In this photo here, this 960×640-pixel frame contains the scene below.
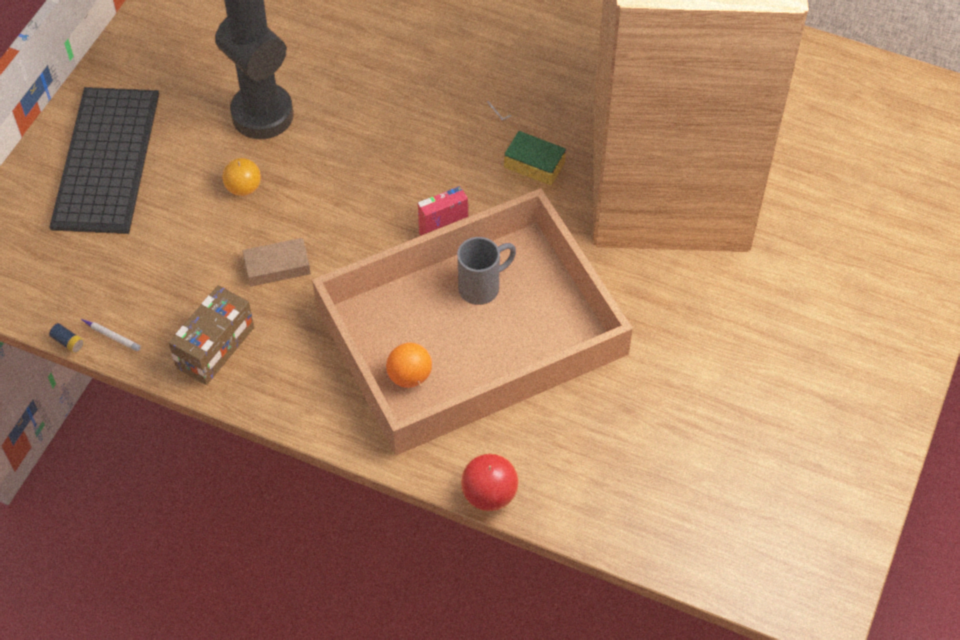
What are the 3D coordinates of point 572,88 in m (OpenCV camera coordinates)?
(0.161, -0.402, 2.847)

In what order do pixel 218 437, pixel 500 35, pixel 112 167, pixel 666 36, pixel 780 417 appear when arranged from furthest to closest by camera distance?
pixel 218 437, pixel 500 35, pixel 112 167, pixel 780 417, pixel 666 36

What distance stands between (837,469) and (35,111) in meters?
1.461

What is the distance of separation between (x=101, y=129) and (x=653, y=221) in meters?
0.948

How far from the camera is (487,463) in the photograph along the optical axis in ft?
7.739

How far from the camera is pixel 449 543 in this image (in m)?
3.166

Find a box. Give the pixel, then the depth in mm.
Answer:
(442, 210), 2603 mm

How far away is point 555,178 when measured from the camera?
2736 millimetres

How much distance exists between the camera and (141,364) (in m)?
2.539

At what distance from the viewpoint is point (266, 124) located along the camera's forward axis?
2757 mm

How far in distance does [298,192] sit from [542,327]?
482 millimetres

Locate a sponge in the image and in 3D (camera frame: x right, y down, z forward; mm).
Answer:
(534, 157), at (90, -269, 2715)

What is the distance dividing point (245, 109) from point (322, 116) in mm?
134

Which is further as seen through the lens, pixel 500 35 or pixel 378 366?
pixel 500 35

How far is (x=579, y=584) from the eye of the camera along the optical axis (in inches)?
122.83

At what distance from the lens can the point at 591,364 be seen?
8.255 feet

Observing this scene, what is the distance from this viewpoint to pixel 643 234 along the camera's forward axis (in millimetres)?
2627

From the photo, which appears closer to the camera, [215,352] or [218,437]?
[215,352]

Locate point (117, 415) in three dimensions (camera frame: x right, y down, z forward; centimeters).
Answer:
(-73.5, 19.4, 332.2)
